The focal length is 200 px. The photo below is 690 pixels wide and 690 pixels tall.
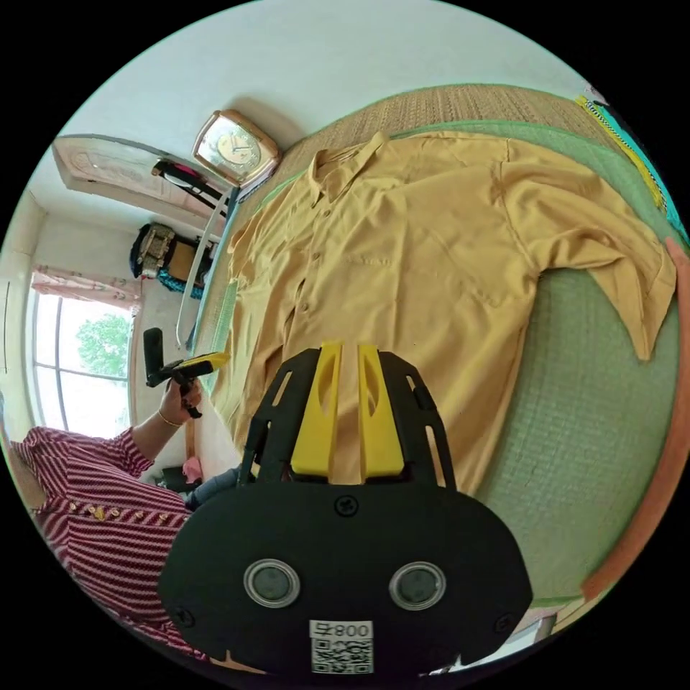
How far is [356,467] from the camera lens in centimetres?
20.6

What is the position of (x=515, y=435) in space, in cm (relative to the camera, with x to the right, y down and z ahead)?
(15.6, 7.7, 13.3)

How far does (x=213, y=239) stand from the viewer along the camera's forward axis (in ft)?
5.375

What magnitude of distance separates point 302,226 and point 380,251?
0.744ft

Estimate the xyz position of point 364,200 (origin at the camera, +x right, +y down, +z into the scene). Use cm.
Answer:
(3.3, -24.7, 27.6)

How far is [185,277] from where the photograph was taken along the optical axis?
1.716 meters

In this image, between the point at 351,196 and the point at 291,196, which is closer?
the point at 351,196

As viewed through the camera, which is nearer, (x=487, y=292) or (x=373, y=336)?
(x=487, y=292)

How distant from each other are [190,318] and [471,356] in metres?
3.241

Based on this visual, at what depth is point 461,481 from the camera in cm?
14.7

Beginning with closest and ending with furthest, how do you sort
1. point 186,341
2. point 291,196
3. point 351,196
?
point 351,196, point 291,196, point 186,341

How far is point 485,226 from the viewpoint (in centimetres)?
16.9

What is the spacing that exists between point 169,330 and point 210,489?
2863 millimetres

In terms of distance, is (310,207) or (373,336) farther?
(310,207)

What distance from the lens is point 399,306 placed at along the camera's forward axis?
22.3cm

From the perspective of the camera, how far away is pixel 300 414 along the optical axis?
7.5 cm

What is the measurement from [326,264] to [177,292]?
2.950m

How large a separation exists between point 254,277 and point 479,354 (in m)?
0.510

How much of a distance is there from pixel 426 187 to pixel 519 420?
0.977 feet

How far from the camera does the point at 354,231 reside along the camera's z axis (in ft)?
0.883

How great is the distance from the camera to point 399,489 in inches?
1.88

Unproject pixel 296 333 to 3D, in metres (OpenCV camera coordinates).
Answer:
(-0.076, -0.027, 0.311)

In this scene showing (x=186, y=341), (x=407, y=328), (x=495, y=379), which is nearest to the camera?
(x=495, y=379)
